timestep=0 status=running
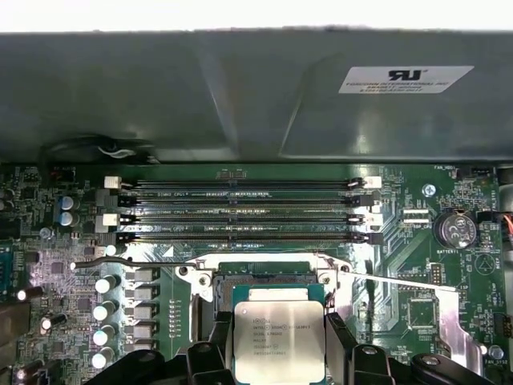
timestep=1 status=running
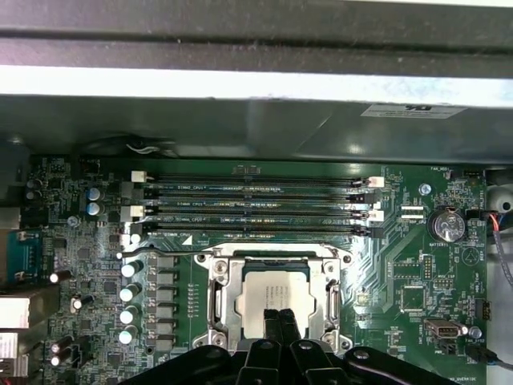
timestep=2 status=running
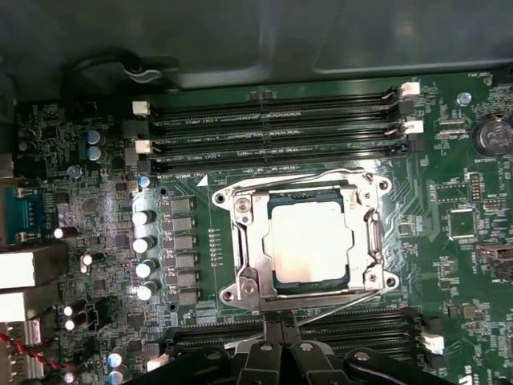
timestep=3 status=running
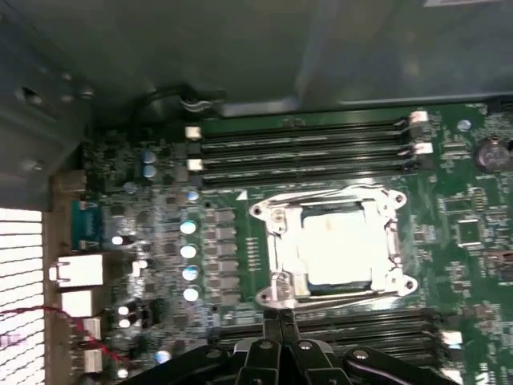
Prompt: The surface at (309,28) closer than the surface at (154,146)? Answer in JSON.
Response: {"answer": true}

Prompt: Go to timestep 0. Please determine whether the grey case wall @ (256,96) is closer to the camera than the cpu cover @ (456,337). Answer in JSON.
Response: {"answer": true}

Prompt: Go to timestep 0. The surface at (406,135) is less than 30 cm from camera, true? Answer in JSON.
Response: {"answer": true}

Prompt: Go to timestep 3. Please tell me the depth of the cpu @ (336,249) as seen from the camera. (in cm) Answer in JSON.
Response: {"answer_cm": 19.8}

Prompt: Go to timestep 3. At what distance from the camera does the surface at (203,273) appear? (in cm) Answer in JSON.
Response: {"answer_cm": 20.2}

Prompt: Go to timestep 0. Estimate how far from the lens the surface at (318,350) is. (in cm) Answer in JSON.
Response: {"answer_cm": 14.6}

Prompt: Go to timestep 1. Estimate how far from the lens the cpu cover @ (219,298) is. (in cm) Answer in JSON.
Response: {"answer_cm": 19.7}

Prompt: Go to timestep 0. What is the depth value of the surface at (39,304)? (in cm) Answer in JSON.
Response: {"answer_cm": 18.3}

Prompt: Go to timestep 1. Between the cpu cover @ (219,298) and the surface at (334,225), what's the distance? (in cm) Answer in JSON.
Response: {"answer_cm": 8.7}

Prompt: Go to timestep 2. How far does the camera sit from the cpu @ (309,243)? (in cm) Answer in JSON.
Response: {"answer_cm": 17.4}

